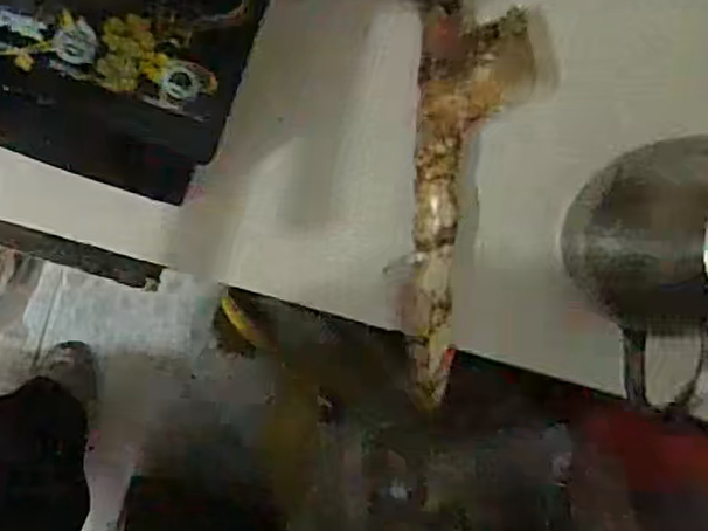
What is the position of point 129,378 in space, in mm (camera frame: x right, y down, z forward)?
(-353, 174, 1216)

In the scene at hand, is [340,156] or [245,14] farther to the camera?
[340,156]

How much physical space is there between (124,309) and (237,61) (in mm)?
865

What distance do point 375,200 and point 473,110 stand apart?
3.36 inches

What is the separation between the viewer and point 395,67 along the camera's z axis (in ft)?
1.735

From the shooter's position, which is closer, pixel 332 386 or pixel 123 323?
pixel 332 386

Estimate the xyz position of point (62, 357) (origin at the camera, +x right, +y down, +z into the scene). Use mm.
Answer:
(-444, 138, 1172)

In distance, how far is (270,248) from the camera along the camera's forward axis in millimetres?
561

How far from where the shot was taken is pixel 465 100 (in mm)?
513

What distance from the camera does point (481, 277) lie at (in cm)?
64.8

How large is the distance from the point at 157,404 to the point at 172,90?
90.5 cm

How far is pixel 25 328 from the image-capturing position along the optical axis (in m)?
1.143

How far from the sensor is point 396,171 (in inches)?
20.93

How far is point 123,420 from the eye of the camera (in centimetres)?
121.2

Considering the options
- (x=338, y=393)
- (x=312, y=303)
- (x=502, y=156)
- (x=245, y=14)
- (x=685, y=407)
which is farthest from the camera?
(x=338, y=393)

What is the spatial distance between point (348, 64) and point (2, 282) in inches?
30.95

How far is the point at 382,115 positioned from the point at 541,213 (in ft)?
0.501

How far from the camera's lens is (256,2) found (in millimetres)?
408

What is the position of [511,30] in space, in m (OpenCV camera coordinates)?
(0.096, -0.149, 0.514)

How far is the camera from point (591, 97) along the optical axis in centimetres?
68.6

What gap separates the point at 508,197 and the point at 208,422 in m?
0.767

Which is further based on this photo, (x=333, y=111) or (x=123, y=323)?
(x=123, y=323)

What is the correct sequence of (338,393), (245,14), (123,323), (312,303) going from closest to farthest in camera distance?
1. (245,14)
2. (312,303)
3. (338,393)
4. (123,323)
